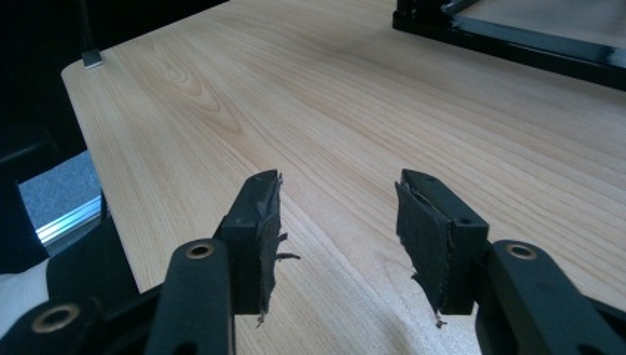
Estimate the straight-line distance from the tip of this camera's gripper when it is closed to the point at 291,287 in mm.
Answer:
60

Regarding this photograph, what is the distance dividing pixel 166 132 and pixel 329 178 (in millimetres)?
145

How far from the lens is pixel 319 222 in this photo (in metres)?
0.17

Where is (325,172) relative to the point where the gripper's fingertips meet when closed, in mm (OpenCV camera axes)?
(-1, -9, 84)

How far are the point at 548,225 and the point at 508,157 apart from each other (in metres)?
0.05

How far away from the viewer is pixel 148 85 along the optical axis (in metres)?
0.32

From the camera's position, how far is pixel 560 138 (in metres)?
0.18

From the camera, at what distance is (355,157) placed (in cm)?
20.1

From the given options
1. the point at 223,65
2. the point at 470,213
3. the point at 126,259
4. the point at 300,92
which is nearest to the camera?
the point at 470,213

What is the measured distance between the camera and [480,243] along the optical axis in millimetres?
72

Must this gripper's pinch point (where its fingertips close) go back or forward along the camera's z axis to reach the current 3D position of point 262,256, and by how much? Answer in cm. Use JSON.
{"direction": "back", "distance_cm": 3.8}

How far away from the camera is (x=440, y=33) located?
0.28 meters

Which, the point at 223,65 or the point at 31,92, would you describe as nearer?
the point at 223,65

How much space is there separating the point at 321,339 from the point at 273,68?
9.45 inches

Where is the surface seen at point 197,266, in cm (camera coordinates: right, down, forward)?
(-2.3, 1.8, 6.3)

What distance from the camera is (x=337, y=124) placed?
22.6 centimetres

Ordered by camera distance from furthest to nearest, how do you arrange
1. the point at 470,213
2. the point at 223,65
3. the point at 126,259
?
the point at 223,65 > the point at 126,259 > the point at 470,213

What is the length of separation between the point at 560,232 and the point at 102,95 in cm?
38.3

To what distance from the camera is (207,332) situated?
4.9cm

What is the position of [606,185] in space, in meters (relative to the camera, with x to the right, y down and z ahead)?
(0.147, 0.004, 0.159)

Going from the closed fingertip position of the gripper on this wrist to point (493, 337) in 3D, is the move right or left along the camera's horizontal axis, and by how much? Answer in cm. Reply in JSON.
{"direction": "right", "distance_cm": 2.8}

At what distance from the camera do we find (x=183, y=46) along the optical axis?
0.37m

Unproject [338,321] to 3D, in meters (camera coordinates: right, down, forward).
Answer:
(0.011, 0.061, 0.135)

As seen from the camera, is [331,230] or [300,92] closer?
[331,230]

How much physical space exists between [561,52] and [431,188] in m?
0.22

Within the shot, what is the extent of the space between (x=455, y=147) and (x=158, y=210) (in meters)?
0.18
